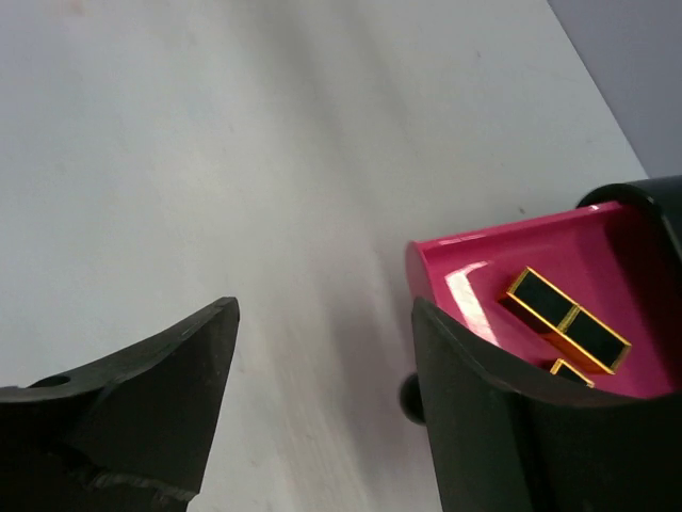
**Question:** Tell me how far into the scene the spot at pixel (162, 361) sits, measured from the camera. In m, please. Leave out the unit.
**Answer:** 0.09

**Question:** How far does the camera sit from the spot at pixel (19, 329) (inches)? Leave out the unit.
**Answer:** 11

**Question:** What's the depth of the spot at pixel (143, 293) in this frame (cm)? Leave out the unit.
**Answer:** 32

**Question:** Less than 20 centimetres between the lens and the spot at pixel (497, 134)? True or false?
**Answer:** False

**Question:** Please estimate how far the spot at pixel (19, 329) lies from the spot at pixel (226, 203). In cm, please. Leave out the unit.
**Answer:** 17

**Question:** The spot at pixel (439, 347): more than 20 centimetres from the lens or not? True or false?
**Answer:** False

